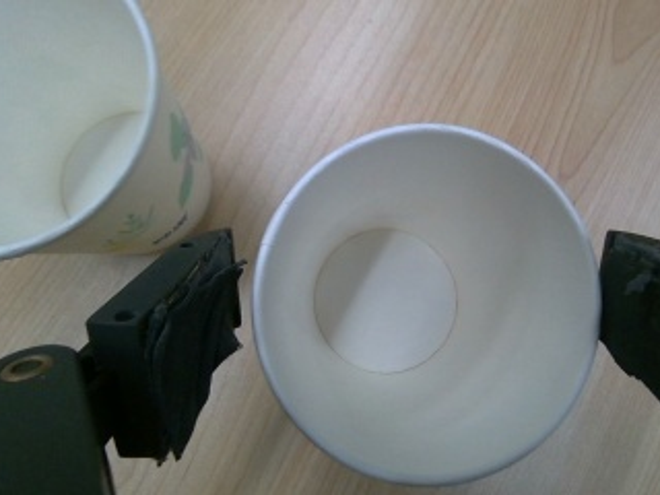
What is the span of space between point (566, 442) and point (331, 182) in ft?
0.453

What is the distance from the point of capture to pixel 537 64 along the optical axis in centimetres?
18.0

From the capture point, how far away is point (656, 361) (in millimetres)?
73

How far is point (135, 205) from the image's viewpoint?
0.108 meters

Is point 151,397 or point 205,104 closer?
point 151,397

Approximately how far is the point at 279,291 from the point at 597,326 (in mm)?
66

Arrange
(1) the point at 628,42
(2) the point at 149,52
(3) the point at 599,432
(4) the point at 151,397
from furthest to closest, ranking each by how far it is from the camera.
(1) the point at 628,42
(3) the point at 599,432
(2) the point at 149,52
(4) the point at 151,397

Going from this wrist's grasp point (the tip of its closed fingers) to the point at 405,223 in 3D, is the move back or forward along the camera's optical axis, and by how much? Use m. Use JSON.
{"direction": "forward", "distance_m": 0.044}

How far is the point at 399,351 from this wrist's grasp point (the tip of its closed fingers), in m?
0.060

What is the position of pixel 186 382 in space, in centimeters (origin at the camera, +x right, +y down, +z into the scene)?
(-2.3, 2.2, 7.6)

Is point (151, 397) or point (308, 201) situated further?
point (308, 201)

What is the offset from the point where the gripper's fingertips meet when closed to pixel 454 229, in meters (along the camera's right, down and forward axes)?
(0.018, -0.007, 0.025)

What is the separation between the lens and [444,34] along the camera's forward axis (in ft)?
0.596

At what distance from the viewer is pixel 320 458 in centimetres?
16.1

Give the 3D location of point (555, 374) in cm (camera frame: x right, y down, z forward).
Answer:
(4.7, 2.7, 8.9)

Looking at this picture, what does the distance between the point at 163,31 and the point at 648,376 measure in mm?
197

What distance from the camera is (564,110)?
177 millimetres

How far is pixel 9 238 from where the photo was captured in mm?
127

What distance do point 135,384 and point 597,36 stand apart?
0.698 feet

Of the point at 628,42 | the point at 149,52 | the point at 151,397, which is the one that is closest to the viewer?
the point at 151,397

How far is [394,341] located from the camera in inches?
6.27

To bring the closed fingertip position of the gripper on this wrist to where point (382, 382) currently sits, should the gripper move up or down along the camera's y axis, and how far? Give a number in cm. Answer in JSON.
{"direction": "down", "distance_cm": 4.2}

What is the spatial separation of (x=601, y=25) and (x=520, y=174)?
14.2 centimetres

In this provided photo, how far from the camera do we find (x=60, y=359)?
68mm

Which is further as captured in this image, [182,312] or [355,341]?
[355,341]

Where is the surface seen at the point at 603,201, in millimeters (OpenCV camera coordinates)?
(111, -19, 171)

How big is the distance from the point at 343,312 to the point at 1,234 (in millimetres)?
102
